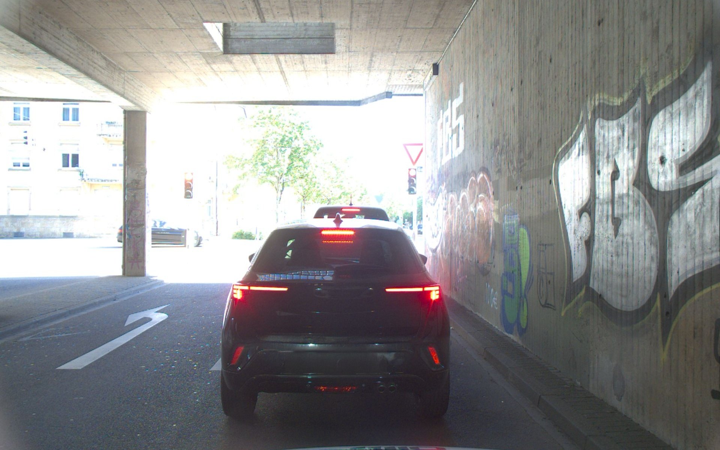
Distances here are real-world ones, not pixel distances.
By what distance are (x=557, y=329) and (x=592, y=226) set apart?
50.3 inches

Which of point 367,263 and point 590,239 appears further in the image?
point 590,239

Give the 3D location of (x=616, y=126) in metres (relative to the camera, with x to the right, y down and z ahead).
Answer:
(2.03, -0.73, 4.89)

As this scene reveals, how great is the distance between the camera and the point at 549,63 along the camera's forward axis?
651 centimetres

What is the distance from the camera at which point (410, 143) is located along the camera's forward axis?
64.6ft

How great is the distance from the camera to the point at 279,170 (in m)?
53.3

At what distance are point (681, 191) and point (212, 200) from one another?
5840cm

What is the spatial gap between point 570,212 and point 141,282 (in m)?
10.9

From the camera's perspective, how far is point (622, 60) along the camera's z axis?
15.8 feet

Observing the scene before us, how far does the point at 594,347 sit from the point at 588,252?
80cm

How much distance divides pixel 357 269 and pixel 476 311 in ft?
19.3

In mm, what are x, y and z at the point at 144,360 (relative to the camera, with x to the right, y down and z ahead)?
(-2453, 1465, 6705)

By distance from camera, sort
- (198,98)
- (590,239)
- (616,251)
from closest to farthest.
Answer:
(616,251) → (590,239) → (198,98)

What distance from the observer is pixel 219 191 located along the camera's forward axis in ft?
200

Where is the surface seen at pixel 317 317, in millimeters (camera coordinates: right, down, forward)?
(-346, 653, 4327)

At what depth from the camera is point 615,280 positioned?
4947 millimetres

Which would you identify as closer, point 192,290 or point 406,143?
point 192,290

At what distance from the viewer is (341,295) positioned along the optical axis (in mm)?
4249

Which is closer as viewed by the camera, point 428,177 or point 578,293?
point 578,293

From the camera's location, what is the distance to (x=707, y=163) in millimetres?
3704

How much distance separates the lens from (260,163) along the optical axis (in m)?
54.2

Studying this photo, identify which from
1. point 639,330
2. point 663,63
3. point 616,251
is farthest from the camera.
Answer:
point 616,251

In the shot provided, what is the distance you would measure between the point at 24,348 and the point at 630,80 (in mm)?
6995
